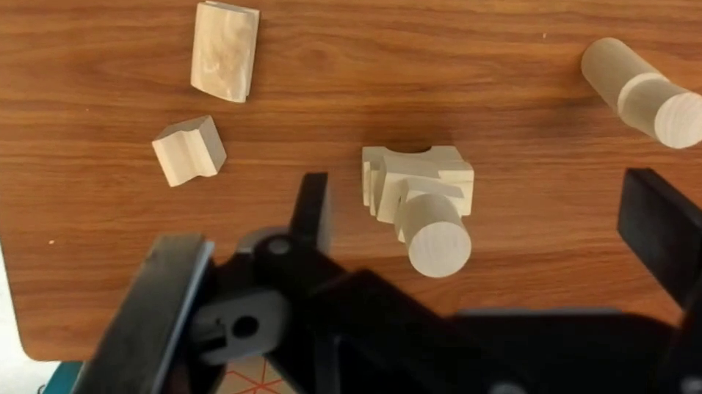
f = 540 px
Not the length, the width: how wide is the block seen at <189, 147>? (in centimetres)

3.7

